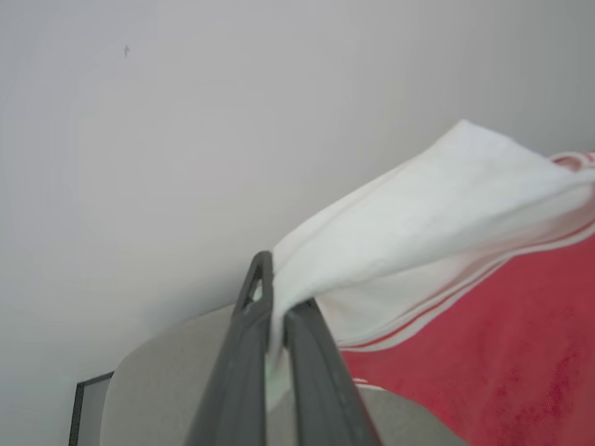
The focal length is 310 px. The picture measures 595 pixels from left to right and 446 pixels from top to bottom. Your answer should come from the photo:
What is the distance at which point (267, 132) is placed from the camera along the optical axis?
14.75 inches

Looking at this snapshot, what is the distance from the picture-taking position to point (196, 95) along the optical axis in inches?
12.78

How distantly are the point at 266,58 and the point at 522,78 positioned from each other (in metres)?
0.326

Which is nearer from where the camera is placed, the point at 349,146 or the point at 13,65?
the point at 13,65

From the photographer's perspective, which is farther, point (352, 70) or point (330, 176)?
point (330, 176)

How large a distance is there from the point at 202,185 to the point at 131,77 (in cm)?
15.9

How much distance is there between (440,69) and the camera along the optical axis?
14.13 inches

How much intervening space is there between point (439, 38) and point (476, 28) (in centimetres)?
4.3

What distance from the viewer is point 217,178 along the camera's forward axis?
411mm

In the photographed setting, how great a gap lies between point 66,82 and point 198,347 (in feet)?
1.220

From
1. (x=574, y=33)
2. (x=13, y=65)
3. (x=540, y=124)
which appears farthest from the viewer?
(x=540, y=124)

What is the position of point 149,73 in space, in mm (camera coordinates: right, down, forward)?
(-153, -155, 298)

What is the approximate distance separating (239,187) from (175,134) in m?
0.114

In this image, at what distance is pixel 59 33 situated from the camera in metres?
0.256

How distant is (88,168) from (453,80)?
0.459 m

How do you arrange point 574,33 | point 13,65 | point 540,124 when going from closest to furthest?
point 13,65 → point 574,33 → point 540,124

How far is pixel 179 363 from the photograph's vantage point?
42.6cm

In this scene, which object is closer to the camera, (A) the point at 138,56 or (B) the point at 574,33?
(A) the point at 138,56

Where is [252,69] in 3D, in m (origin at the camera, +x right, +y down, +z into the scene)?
(-0.048, -0.164, 0.318)

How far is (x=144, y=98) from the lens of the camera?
1.035 ft

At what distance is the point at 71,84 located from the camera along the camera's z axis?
11.35 inches

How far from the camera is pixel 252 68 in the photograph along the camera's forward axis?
31.7 centimetres

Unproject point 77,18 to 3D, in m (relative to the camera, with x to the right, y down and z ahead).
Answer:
(-0.201, -0.188, 0.251)
